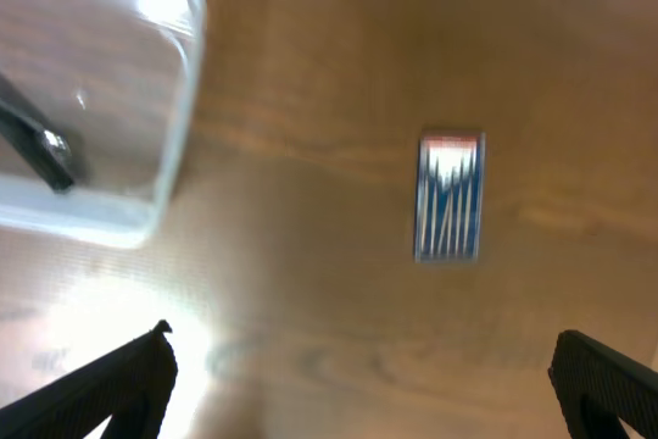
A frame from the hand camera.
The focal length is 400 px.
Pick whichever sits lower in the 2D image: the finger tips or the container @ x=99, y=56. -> the finger tips
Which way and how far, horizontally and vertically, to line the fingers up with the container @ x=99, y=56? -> left 22 centimetres, then up 6 centimetres
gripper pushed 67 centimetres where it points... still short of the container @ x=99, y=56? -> nope
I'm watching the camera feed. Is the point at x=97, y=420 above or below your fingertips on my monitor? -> below
